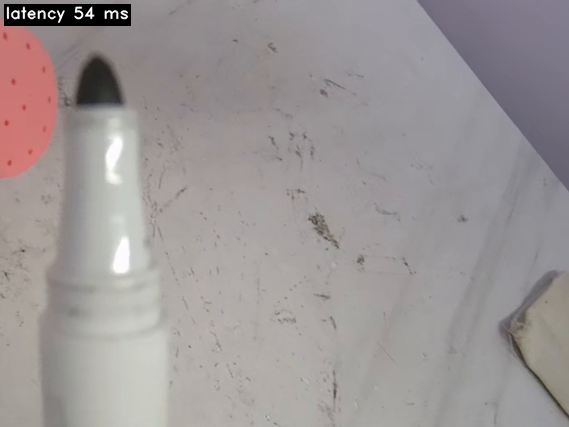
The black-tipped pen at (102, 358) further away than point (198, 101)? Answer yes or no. no
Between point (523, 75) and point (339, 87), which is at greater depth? The farther one is point (523, 75).
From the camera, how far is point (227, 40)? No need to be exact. Its depth is about 46 centimeters.
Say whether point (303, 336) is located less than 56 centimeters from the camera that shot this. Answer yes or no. yes
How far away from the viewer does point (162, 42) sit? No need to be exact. Somewhere near 41 centimeters.
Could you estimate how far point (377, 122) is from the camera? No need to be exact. I'd say 51 centimeters.
